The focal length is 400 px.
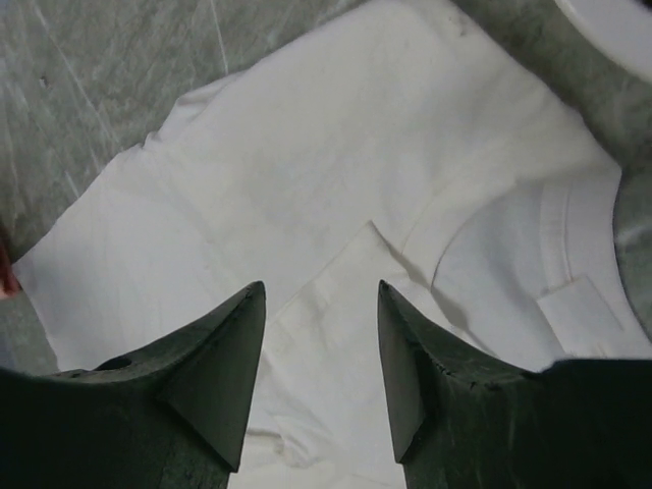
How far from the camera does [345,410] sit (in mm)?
289

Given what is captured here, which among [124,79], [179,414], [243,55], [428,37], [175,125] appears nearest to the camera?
[179,414]

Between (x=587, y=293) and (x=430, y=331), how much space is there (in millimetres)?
130

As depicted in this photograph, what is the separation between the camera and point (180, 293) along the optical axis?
0.359 meters

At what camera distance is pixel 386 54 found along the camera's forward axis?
20.6cm

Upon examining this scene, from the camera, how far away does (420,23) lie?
0.634 ft

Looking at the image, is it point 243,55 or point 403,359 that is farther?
point 243,55

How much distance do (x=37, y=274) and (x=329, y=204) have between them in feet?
1.593

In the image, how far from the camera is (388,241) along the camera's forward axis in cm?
23.4

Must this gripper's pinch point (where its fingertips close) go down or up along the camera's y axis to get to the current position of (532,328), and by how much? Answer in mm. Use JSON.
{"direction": "down", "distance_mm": 25}

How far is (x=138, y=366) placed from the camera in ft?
0.241

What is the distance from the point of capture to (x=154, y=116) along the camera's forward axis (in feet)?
1.040

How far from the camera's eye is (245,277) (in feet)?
1.009

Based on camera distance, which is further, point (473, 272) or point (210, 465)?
point (473, 272)

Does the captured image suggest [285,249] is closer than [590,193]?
No

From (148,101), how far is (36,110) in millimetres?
192

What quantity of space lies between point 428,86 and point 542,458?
0.190 meters

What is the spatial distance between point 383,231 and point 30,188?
46.0 centimetres

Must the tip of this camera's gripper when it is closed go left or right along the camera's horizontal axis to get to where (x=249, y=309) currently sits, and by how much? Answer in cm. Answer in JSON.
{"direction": "left", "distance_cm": 2.1}

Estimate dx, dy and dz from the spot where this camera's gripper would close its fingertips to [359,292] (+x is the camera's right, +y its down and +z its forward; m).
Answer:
(0.021, 0.013, 0.105)

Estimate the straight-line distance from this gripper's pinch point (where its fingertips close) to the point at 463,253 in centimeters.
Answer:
9.7

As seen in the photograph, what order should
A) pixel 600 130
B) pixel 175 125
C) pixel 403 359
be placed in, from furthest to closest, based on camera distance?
pixel 175 125 > pixel 600 130 > pixel 403 359

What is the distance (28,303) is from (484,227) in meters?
0.646

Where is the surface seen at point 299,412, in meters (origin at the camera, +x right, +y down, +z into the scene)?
(-0.028, 0.134, 0.317)

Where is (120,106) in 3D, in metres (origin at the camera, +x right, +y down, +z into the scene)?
(-0.181, -0.115, 0.336)

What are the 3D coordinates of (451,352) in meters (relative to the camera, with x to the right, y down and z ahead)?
(0.024, 0.023, 0.083)

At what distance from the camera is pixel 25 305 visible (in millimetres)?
582
